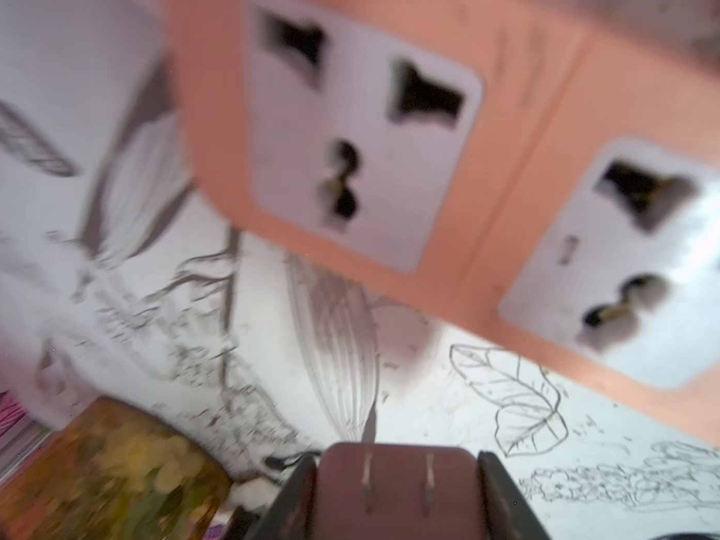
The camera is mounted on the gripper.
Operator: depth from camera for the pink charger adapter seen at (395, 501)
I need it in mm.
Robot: 73
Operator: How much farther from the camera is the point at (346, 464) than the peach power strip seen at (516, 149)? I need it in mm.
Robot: 32
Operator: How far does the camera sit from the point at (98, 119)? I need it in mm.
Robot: 122
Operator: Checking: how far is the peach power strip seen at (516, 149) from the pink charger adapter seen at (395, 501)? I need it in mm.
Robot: 68
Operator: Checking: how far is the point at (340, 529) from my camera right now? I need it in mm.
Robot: 72
